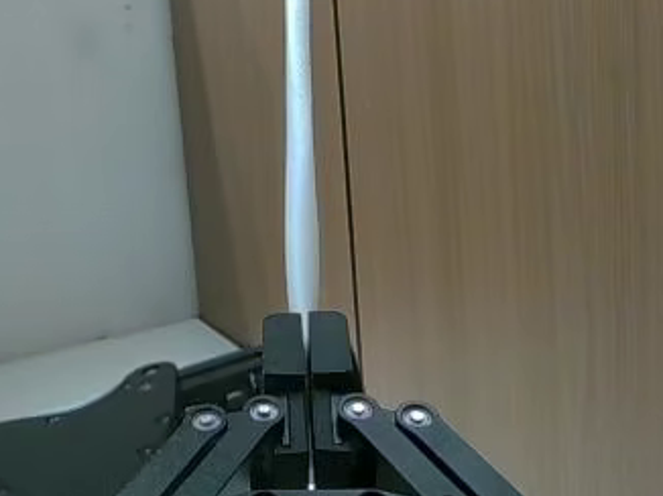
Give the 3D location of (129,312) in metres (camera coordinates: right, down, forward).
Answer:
(-0.250, 0.078, 0.980)

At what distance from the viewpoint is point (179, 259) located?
1.002m

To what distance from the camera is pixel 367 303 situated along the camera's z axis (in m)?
0.660

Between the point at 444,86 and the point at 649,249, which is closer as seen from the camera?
the point at 649,249

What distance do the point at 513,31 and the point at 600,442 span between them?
0.235 metres

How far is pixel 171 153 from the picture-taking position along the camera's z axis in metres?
0.964

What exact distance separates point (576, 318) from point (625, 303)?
0.036 metres

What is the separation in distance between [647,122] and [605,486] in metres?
0.208

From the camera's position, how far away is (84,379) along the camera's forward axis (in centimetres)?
86.0

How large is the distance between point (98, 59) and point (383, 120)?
44.6 centimetres

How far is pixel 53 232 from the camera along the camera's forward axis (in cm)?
90.7

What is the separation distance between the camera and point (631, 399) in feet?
1.461

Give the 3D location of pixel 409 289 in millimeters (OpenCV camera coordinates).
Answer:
(56, 29, 603)

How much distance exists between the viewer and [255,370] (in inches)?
10.36

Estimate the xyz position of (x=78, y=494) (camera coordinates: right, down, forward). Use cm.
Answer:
(-6.7, 6.5, 21.4)

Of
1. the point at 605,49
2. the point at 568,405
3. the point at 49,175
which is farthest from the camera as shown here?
the point at 49,175

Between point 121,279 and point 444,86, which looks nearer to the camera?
point 444,86

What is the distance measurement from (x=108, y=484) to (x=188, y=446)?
0.096 m

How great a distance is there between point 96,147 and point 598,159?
0.640 meters

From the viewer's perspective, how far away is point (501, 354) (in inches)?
20.83

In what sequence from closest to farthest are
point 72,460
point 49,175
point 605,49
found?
point 72,460 → point 605,49 → point 49,175

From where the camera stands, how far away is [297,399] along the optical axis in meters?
0.149

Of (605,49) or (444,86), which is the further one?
(444,86)
